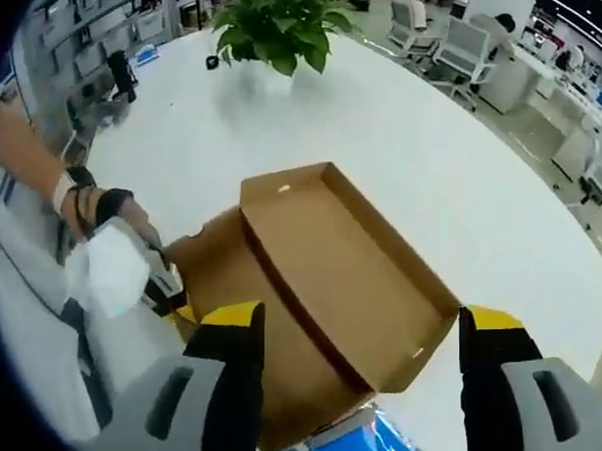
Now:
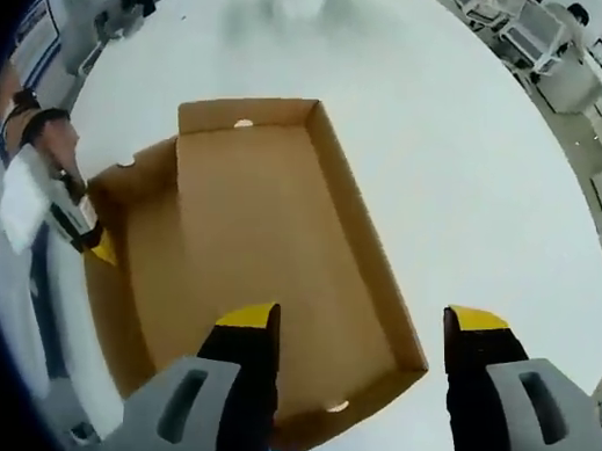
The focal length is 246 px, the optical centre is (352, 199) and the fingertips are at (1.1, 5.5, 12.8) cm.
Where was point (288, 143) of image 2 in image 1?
[317, 196]
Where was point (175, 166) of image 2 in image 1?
[247, 229]
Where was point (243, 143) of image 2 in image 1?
[288, 202]
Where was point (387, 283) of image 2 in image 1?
[421, 269]
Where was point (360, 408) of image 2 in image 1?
[427, 350]
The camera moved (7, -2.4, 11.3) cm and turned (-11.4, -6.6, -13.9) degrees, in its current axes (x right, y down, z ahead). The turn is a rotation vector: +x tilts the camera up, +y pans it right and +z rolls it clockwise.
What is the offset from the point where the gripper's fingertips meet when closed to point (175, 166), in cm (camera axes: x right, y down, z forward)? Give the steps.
In image 1: (247, 229)
Lens distortion: too large to triangulate
Depth by eye ~ 21.8 cm
Right of the camera ~ -19.6 cm
Down from the camera ~ -3.6 cm
From the fingertips = (right, down, depth) - fingertips = (-19.6, -3.6, 21.8) - (1.1, 5.5, 12.8) = (-20.7, -9.1, 9.0) cm
Between the fingers? no
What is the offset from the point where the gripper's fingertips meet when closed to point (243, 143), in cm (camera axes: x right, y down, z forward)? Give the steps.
In image 1: (288, 202)
Lens distortion: too large to triangulate
Depth by eye ~ 22.6 cm
Right of the camera ~ -11.1 cm
Down from the camera ~ -5.7 cm
From the fingertips = (right, down, depth) - fingertips = (-11.1, -5.7, 22.6) - (1.1, 5.5, 12.8) = (-12.2, -11.2, 9.8) cm
Between the fingers? no
